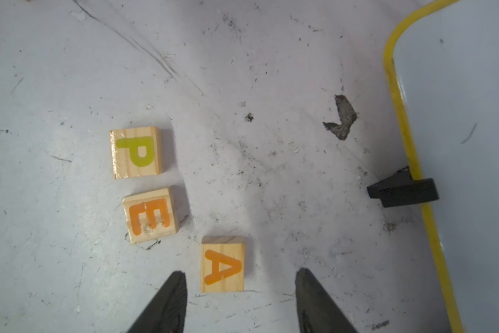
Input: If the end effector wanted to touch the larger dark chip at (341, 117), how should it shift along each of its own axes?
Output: Right 3.1 inches; up 1.4 inches; forward 4.2 inches.
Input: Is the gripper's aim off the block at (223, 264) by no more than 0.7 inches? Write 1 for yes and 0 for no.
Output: 0
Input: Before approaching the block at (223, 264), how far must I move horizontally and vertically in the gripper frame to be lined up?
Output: Left 0.4 inches; down 1.5 inches.
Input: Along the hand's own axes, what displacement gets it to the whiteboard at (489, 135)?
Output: Right 5.8 inches; up 1.6 inches; forward 2.4 inches.
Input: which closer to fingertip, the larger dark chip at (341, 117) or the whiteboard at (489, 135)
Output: The larger dark chip.
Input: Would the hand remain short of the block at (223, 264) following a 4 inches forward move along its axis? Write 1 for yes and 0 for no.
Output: 0
